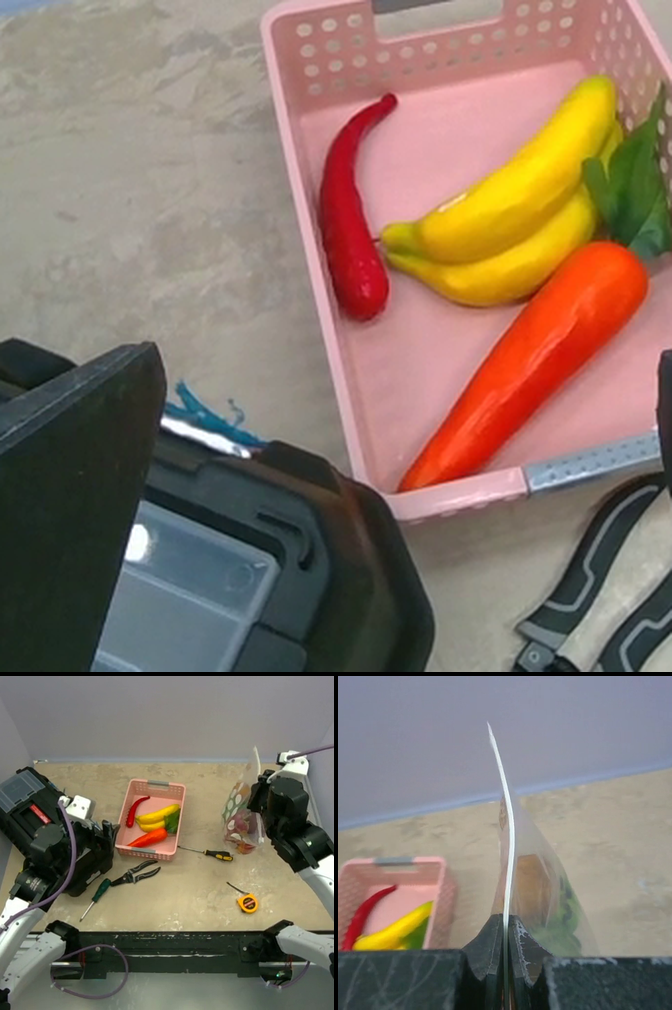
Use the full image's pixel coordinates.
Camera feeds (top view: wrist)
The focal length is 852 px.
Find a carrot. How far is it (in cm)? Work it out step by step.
Location: (531, 360)
Edge pixels: (492, 349), (549, 400)
Size in the image = sqrt((549 - 492)**2 + (400 - 349)**2) = 76 px
True size ~ 3.7 cm
Distance = focal length * true size / size in the image = 852 * 3.7 / 76 = 41.5 cm
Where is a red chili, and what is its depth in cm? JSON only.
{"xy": [349, 228], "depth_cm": 46.4}
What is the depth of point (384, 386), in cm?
44.0
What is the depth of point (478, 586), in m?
0.39
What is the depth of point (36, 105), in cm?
54.9
